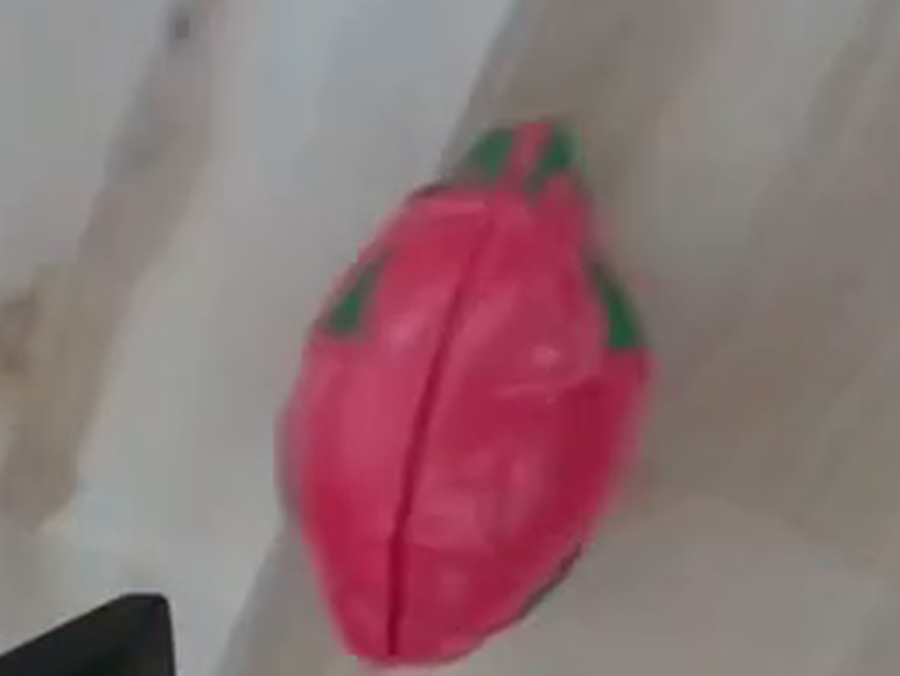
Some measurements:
Give your best guess for how wide the red oval fruit is. (in centimeters)
Answer:
approximately 5.0 centimetres
Camera-to-red oval fruit range (centimeters)?
Answer:
approximately 13.6 centimetres
